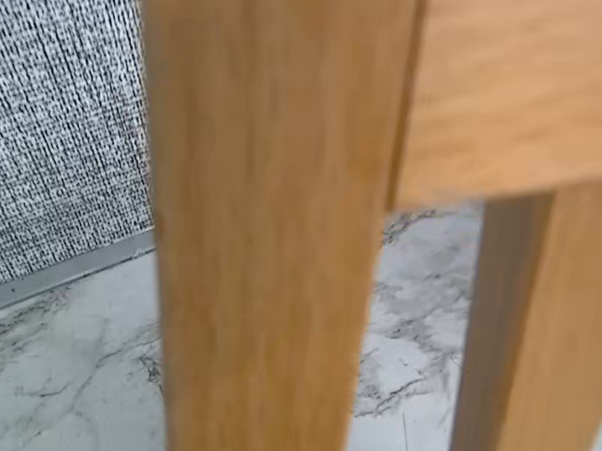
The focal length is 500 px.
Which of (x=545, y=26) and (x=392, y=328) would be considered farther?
(x=392, y=328)

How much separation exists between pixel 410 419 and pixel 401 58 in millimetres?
276

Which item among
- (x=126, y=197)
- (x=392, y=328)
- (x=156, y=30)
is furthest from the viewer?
(x=126, y=197)

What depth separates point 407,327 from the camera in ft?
1.081

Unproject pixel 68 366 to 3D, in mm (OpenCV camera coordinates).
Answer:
(-150, 86, 303)

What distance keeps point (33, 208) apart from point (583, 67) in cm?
37.8

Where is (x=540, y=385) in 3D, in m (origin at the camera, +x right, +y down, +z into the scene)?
(0.029, 0.019, 0.067)

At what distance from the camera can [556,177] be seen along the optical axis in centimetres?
5.3

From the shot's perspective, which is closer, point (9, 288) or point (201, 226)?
point (201, 226)

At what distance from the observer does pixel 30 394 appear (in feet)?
0.951

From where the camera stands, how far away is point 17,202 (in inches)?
13.51

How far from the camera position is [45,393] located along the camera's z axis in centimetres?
29.0

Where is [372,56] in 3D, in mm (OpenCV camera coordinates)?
(6, -13, 43)

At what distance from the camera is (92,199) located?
371mm

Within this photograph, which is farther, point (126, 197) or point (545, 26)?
point (126, 197)

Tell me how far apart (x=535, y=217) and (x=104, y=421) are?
0.285 m

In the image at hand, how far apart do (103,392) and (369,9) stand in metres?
0.303

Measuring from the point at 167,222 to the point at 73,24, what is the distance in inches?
12.15

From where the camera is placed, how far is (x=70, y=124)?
0.332 m

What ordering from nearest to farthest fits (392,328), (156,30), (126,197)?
(156,30)
(392,328)
(126,197)

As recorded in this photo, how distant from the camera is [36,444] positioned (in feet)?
0.888

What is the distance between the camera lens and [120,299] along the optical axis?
1.112 ft

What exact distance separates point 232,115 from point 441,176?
0.068 ft
